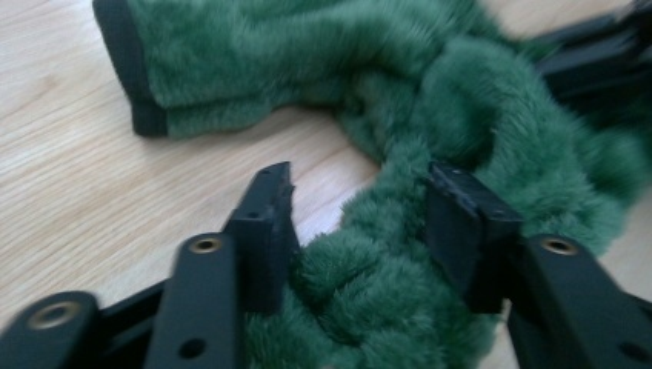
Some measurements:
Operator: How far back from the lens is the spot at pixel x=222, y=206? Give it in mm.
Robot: 111 millimetres.
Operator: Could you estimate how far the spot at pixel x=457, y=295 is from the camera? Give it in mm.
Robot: 85 millimetres.
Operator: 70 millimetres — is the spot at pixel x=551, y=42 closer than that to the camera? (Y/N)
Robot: N.
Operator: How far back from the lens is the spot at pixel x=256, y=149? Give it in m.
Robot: 0.123 metres.
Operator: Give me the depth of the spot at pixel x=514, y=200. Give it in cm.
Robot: 8.8 centimetres.
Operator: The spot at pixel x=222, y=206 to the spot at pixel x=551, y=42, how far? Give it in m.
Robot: 0.122 metres.
